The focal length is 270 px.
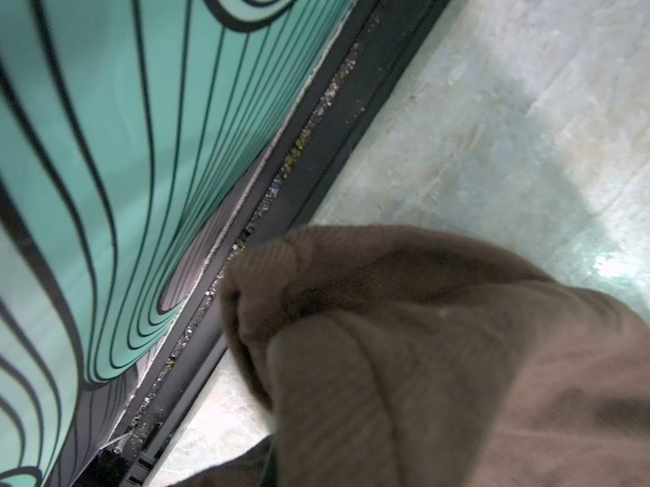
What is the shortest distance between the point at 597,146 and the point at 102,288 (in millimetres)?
243

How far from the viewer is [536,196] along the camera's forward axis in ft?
0.524

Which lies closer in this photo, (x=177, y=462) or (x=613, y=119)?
(x=613, y=119)

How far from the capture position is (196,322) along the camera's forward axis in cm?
25.1

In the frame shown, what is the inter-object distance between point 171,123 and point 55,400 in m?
0.133

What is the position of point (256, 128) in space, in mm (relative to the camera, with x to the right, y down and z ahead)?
(-38, -60, 151)

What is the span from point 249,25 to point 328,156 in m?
0.117

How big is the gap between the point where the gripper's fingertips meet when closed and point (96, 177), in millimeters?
92

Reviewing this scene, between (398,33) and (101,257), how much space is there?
0.204m

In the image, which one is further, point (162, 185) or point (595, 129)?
point (595, 129)

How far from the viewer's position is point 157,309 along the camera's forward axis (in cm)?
18.0

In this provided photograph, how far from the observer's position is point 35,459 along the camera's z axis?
0.440 feet

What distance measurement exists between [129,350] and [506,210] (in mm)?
250

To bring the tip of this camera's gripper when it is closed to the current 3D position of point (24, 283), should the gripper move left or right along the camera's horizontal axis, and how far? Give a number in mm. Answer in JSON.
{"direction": "left", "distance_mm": 75}

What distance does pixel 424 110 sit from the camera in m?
0.148

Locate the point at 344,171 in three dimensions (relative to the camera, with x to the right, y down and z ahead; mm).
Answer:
(11, -39, 161)

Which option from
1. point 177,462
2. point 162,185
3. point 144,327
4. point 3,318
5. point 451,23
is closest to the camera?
point 3,318

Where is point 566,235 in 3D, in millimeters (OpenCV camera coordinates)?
(138, -4, 166)

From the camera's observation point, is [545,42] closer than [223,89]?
No

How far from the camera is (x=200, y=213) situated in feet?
0.493

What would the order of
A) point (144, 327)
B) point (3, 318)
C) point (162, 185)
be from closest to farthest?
point (3, 318) < point (162, 185) < point (144, 327)

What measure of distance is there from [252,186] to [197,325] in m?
0.136

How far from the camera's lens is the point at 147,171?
0.087 m

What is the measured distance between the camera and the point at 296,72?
0.507 ft

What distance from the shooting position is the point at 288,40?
0.401 feet

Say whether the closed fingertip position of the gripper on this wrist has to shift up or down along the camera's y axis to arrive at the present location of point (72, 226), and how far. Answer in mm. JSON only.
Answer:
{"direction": "up", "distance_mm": 57}

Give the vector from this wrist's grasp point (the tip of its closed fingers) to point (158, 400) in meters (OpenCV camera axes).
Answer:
(-0.169, 0.102, 0.182)
